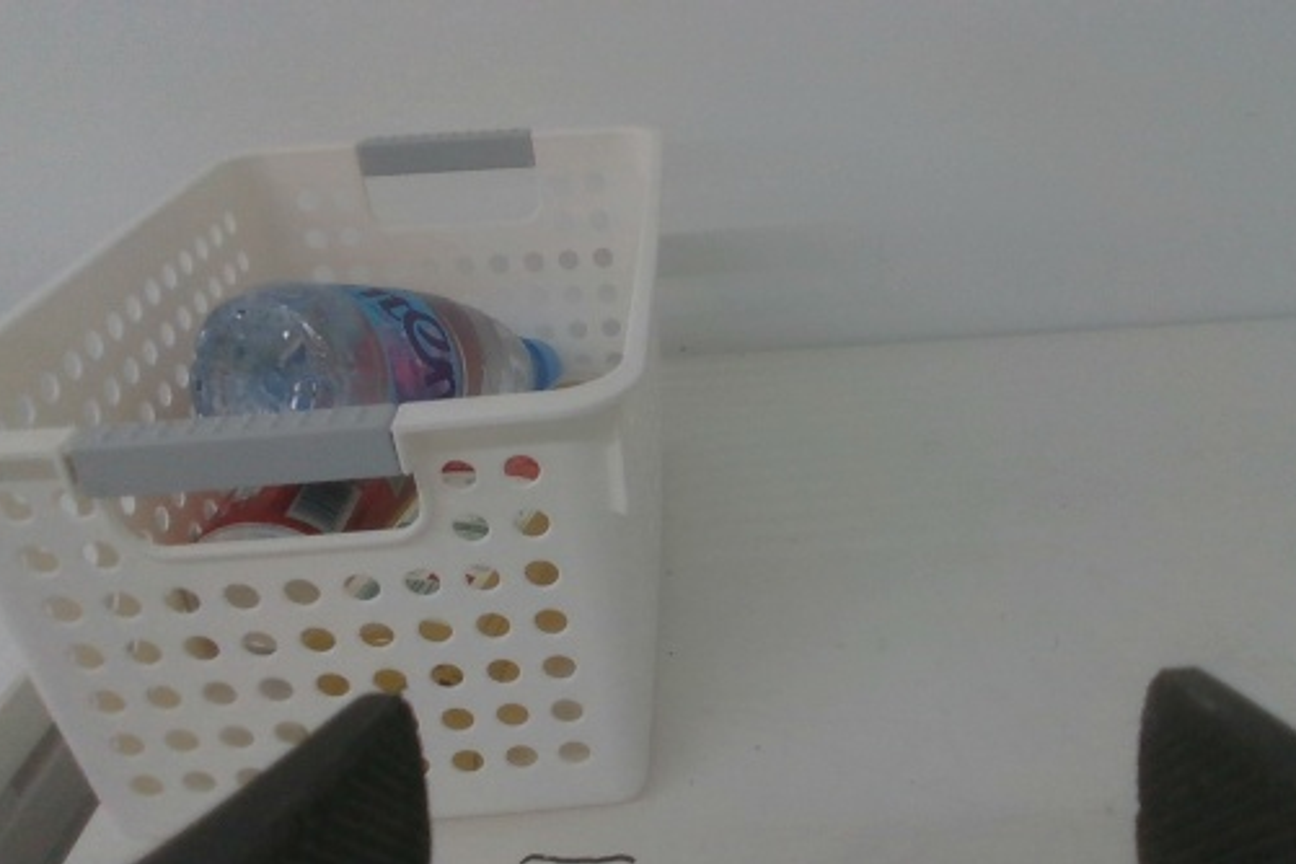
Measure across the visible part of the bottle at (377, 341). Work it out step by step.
Physical size ≈ 10.7 cm
Edges: (195, 352), (512, 333)
Size in the image = sqrt((512 - 195)^2 + (352 - 333)^2) = 318 px
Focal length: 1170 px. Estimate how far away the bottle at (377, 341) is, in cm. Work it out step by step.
Distance from the camera = focal length * physical size / size in the image = 1170 * 10.7 / 318 = 39.4 cm
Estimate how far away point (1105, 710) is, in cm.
37.2
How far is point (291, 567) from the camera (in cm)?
28.6
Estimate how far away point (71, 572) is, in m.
0.29
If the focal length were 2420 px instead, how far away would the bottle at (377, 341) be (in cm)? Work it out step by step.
Distance from the camera = focal length * physical size / size in the image = 2420 * 10.7 / 318 = 81.4 cm
